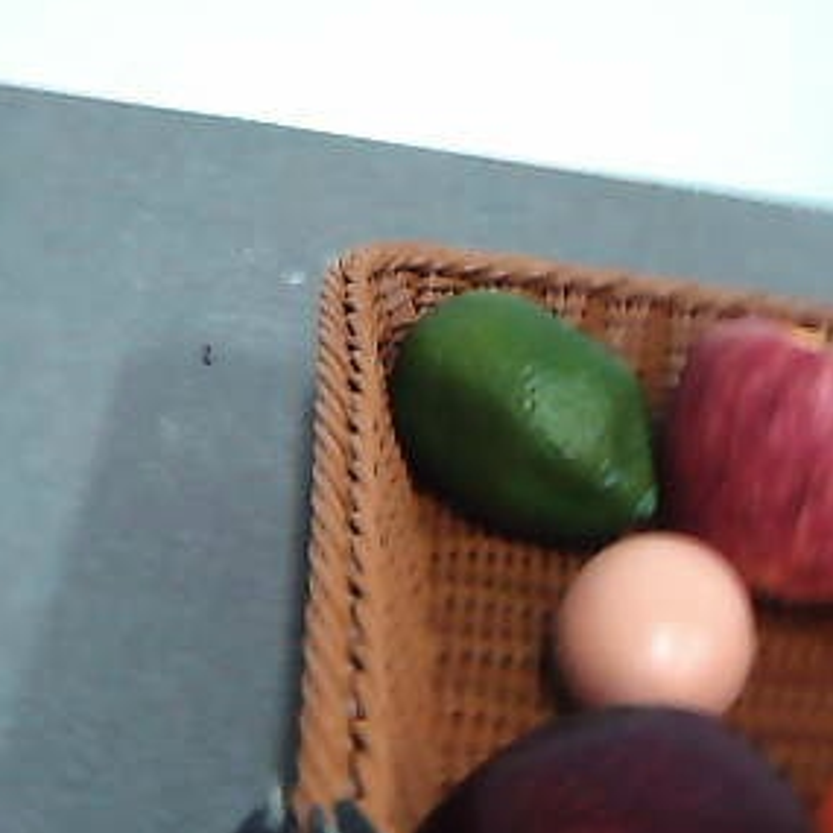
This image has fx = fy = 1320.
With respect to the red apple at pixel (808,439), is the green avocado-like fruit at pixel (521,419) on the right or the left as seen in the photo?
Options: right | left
left

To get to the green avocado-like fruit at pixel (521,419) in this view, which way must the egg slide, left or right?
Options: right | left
left

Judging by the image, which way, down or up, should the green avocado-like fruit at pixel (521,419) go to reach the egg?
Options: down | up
down

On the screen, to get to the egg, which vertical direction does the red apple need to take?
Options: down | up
down

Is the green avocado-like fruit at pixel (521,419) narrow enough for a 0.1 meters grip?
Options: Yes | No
Yes

